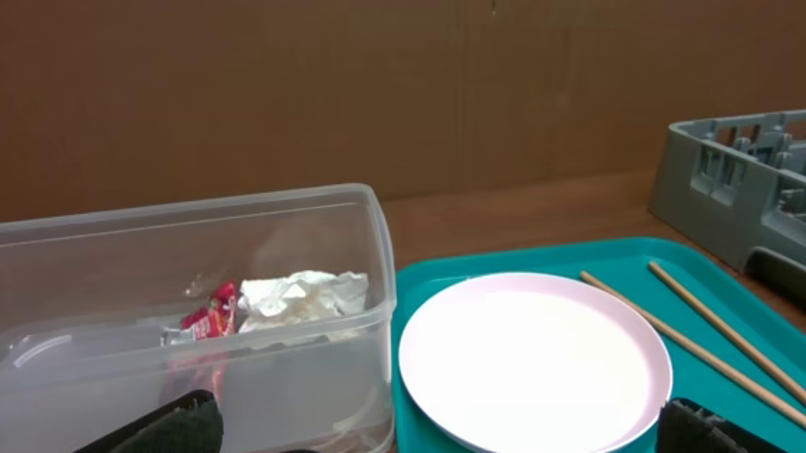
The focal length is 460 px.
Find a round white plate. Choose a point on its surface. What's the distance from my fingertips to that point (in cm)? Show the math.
Where the fingertips would meet: pixel (437, 416), depth ~ 9.5 cm
Round white plate: pixel (535, 365), depth ~ 33.5 cm
Ahead = object depth - fingertip depth = 33.5 - 9.5 = 24.0 cm
Right of the fingertips ~ 6.9 cm
Down from the fingertips ~ 4.7 cm
Straight-line distance = sqrt(ahead**2 + right**2 + down**2) = sqrt(24.0**2 + 6.9**2 + 4.7**2) = 25.4 cm
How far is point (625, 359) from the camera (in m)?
0.332
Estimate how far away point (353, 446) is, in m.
0.275
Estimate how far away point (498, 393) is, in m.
0.312
